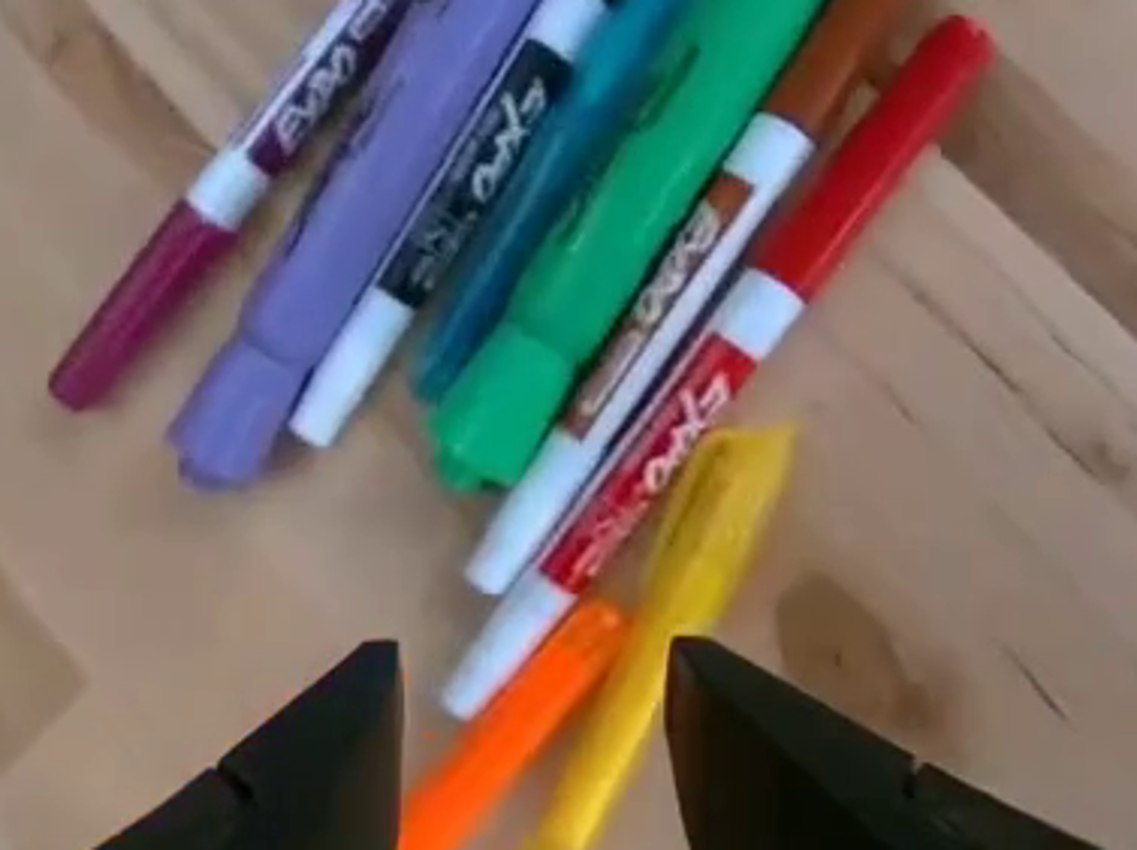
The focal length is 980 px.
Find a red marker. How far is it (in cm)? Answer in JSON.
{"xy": [752, 284], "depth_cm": 15.6}
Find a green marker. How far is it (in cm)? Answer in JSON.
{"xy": [631, 224], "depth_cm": 15.5}
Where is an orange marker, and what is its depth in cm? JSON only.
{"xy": [496, 758], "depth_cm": 17.1}
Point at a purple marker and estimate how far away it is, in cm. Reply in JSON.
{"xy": [372, 224], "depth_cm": 16.7}
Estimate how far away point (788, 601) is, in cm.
16.3
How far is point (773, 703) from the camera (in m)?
0.087
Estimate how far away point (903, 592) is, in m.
0.158
